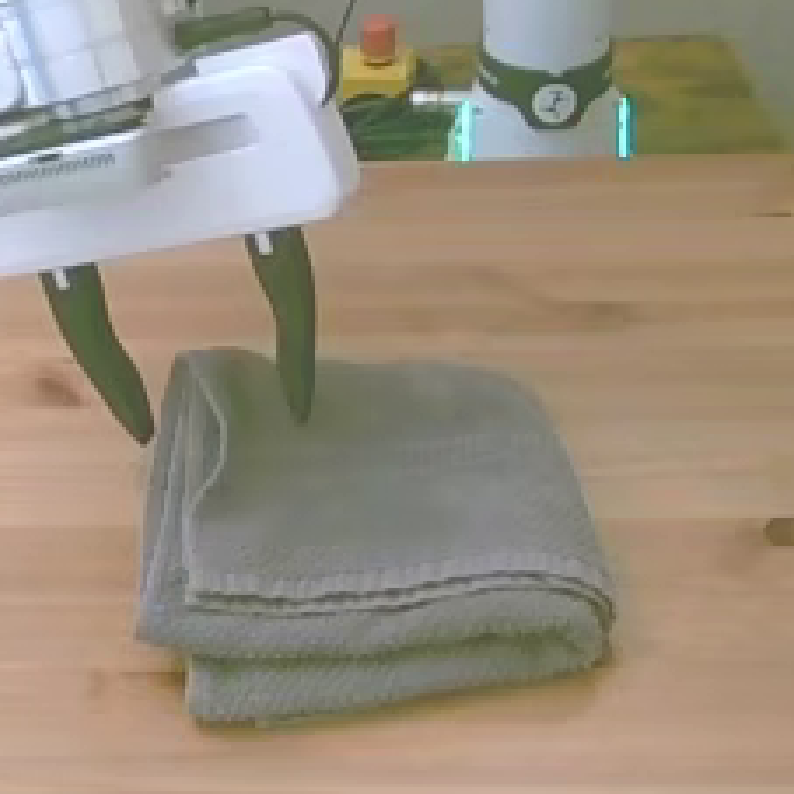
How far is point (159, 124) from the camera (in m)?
0.615
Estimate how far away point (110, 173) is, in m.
0.629
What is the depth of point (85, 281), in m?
0.666
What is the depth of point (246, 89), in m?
0.593
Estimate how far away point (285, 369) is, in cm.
64.6
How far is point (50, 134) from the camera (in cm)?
63.1
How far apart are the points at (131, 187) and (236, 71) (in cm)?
7.8
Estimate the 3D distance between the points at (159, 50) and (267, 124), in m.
0.057
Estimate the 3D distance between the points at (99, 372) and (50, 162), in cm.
10.9
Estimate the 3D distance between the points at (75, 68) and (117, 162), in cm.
5.6
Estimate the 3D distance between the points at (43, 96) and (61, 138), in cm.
3.7
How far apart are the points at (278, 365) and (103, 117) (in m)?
0.140
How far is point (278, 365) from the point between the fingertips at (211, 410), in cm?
5.4
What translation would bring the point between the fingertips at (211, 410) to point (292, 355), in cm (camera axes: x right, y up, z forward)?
4.1, 2.9, -2.9
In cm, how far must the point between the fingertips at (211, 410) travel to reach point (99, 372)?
5.8
